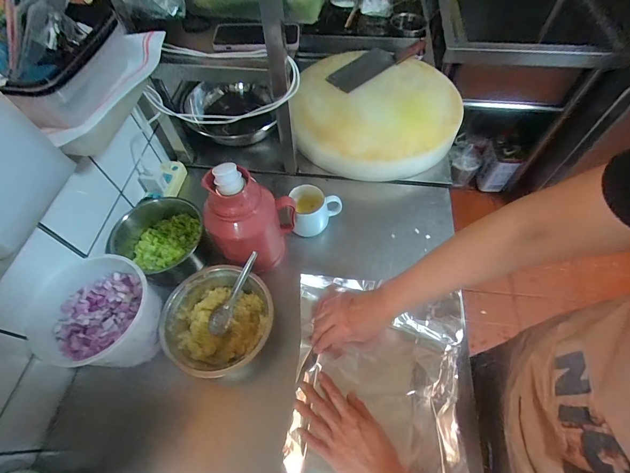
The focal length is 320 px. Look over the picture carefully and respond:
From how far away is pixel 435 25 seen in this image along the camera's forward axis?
106.1 cm

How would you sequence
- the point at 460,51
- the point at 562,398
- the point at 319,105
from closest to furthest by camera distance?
the point at 562,398 < the point at 319,105 < the point at 460,51

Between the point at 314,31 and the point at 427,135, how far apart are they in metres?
0.56

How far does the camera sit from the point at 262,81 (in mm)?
611

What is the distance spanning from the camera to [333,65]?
0.91 m

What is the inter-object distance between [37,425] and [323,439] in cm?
46.7

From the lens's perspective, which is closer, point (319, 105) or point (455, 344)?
point (455, 344)

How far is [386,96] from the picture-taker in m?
0.86

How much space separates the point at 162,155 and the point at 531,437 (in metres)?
0.87

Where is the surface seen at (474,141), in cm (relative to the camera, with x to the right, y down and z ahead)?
(83.4, -49.6, 165.7)

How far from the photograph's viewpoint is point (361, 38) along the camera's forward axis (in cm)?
103.0

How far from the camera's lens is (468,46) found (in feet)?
3.59

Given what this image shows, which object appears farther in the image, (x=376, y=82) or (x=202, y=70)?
(x=376, y=82)

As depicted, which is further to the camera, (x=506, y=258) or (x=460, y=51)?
(x=460, y=51)

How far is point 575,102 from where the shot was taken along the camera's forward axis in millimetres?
1258

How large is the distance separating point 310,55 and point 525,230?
98.5 centimetres

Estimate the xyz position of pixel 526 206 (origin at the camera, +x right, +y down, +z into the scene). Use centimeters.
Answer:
(23.9, -3.4, 35.8)

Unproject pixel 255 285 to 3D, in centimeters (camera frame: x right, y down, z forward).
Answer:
(-11.0, 9.1, 58.6)

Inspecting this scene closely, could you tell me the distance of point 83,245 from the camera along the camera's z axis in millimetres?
577

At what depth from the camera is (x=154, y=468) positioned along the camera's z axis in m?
0.52

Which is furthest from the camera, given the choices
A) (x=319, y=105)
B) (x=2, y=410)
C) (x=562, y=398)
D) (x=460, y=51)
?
(x=460, y=51)

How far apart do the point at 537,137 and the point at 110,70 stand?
5.887 ft

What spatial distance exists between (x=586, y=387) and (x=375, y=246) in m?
0.42
